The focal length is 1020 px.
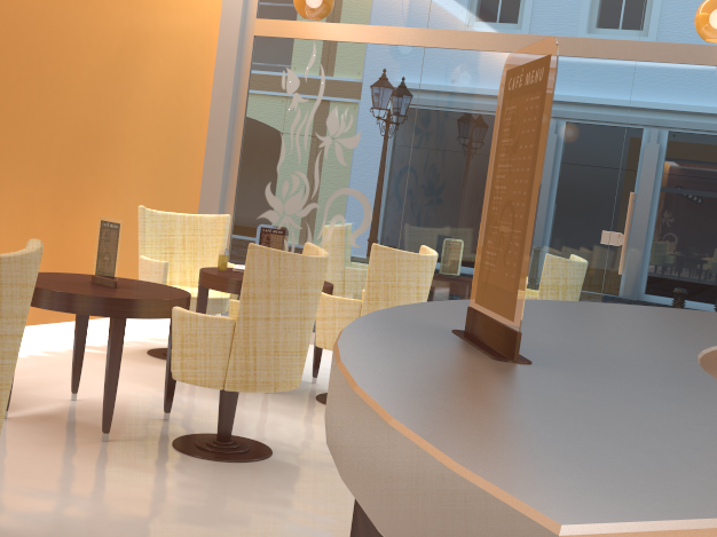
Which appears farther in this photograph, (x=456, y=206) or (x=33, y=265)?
(x=456, y=206)

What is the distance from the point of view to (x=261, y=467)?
461 cm

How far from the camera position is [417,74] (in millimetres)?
8045

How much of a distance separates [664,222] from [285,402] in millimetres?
3138

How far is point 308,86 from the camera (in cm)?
842

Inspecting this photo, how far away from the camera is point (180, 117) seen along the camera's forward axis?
8307 mm

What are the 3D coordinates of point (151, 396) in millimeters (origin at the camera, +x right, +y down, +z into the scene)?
(-1172, 728, 5759)

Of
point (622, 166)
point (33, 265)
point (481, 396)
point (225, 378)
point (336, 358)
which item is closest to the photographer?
point (481, 396)

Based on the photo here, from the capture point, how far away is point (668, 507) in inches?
27.2

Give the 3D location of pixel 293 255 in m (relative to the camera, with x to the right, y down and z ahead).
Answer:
(-0.29, -0.06, 4.47)

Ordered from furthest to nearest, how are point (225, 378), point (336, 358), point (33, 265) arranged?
point (225, 378)
point (33, 265)
point (336, 358)

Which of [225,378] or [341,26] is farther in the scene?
[341,26]

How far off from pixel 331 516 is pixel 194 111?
516 cm

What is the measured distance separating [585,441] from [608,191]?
6840 mm

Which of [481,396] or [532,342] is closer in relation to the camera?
[481,396]

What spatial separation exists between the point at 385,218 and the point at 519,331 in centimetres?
691

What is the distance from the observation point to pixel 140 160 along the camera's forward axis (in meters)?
7.89

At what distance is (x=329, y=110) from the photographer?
329 inches

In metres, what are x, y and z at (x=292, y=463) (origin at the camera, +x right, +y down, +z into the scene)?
(-0.31, 0.91, 4.75)

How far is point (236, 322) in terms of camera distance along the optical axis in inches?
175

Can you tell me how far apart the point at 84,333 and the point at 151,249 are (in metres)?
1.85

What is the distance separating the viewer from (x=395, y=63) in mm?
8113

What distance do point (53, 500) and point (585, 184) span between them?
193 inches
